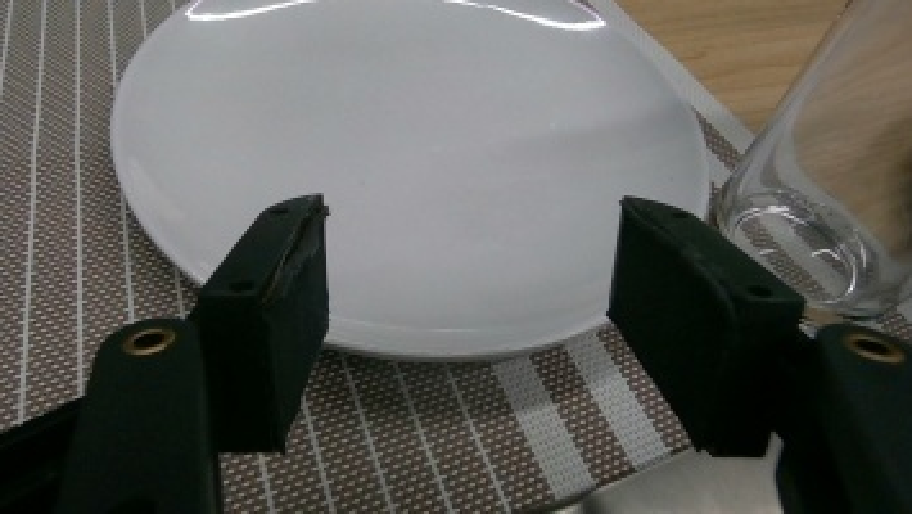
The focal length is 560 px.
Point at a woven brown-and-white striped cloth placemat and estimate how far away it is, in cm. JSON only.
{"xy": [21, 265], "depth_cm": 15.8}
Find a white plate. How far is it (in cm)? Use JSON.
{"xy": [399, 83], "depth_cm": 22.1}
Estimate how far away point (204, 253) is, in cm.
14.9
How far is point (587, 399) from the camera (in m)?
0.150
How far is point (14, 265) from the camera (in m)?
0.158
